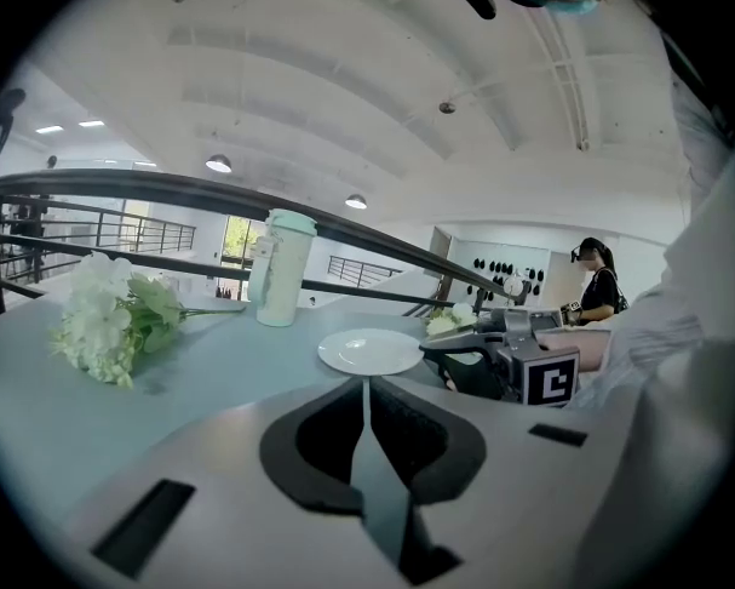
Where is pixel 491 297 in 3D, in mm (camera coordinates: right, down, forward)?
(3097, 89, 4095)

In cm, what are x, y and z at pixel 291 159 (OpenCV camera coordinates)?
(-197.6, -352.7, 386.2)

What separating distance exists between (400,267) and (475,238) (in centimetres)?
217.8

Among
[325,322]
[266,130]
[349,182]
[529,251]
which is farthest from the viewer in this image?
[349,182]

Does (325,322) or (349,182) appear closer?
(325,322)

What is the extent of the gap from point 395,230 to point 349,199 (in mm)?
1646

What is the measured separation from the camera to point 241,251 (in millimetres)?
5483

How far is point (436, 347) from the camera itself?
20.7cm

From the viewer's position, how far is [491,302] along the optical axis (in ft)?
13.318

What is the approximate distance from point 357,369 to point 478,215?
143.17 inches

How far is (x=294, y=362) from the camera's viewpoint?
206mm

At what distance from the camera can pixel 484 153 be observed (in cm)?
264.0

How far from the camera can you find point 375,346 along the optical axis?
0.976 feet

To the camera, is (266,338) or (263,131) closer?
(266,338)

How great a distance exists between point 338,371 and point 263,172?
6.073 m

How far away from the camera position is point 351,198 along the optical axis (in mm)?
3842

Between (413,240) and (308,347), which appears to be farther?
(413,240)

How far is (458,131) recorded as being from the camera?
241.9cm

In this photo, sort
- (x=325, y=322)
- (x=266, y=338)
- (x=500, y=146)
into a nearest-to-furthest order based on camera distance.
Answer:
(x=266, y=338), (x=325, y=322), (x=500, y=146)

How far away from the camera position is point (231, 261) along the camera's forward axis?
535.8 centimetres

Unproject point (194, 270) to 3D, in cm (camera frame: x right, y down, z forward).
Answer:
(-47.0, -6.2, 37.9)

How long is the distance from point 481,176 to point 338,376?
4.061 metres

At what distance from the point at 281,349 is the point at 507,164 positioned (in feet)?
13.404
